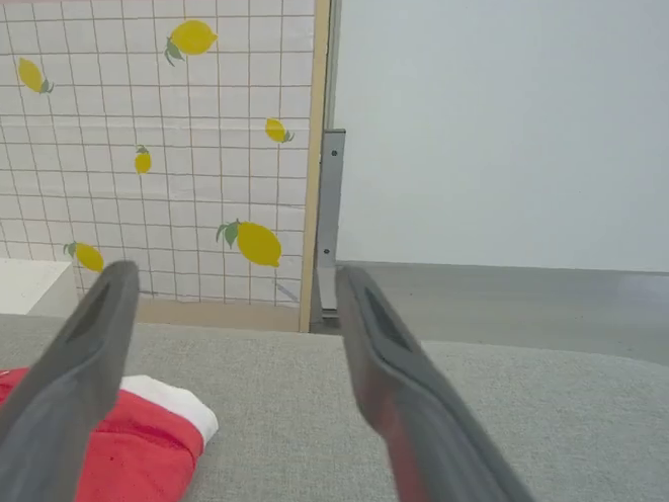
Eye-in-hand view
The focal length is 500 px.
1. Report the depth difference of point x=617, y=422 with respect to point x=97, y=320.
30.2cm
2. Which object, point x=568, y=221 or point x=472, y=355, has more distance to the camera?
Point x=568, y=221
3. How far is point x=124, y=86 from me, looking through this camera?
76.3cm
4. whether point x=23, y=254 is farther from the viewer than point x=584, y=159
No
5. how far is it point x=568, y=221 to point x=23, y=254
109.3cm
6. What's the 3D distance point x=124, y=86 to point x=97, y=320?
79.3cm
